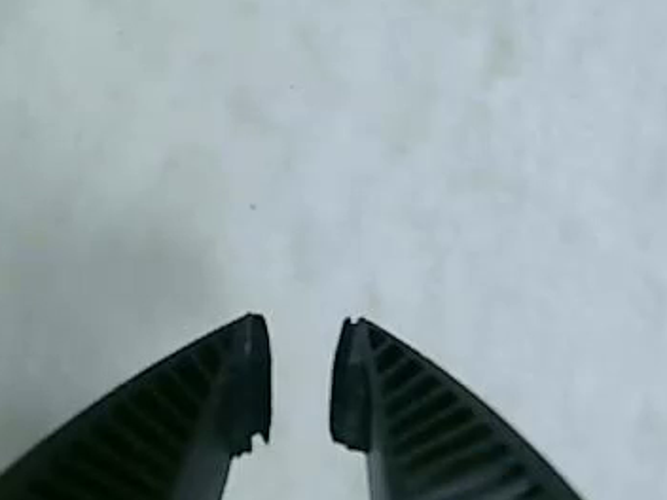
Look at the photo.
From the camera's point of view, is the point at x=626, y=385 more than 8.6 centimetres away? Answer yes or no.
Yes.
